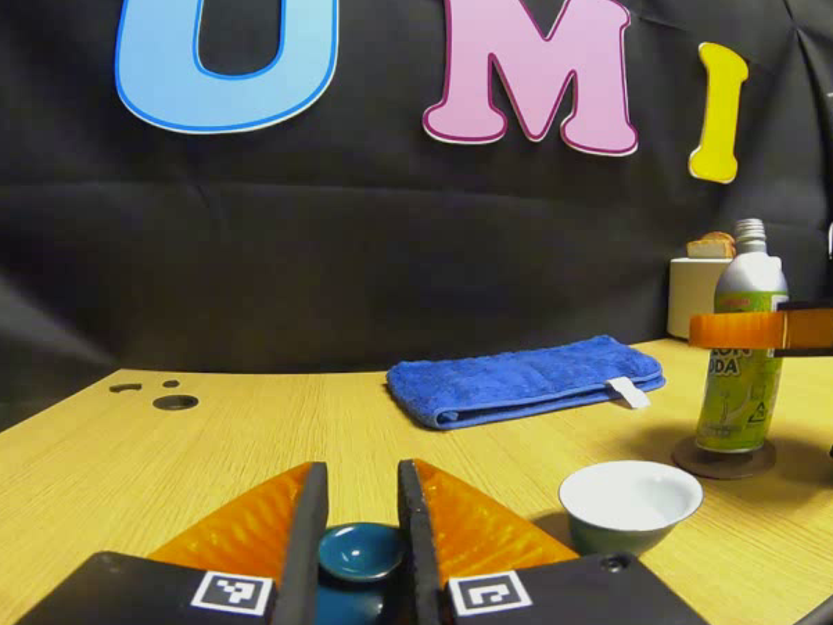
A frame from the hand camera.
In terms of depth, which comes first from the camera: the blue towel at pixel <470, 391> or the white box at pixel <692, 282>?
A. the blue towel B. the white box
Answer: A
